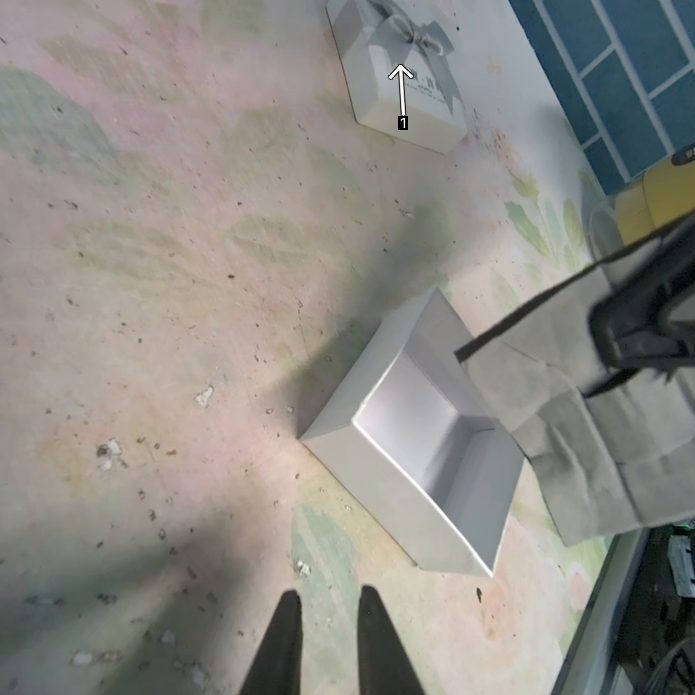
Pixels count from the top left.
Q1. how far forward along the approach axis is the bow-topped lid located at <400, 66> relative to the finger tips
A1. around 0.188 meters

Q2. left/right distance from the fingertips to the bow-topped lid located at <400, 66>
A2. 0.037 meters right

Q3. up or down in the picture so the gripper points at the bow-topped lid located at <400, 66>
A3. up

